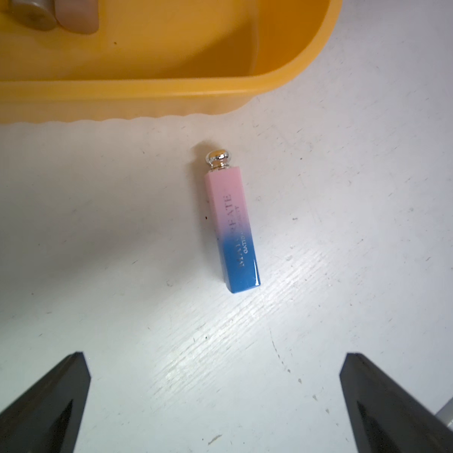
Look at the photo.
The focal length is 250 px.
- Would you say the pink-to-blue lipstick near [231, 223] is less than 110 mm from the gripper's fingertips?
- Yes.
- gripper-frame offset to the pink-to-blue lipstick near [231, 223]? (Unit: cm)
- 0.5 cm right, 2.1 cm up and 7.1 cm forward.
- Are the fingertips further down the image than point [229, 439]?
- No.
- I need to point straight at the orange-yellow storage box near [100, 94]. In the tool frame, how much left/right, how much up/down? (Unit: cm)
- 4.4 cm left and 8.5 cm up.
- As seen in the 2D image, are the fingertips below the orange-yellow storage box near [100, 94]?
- Yes.
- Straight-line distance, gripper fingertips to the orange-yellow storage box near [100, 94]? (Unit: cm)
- ~10.3 cm.
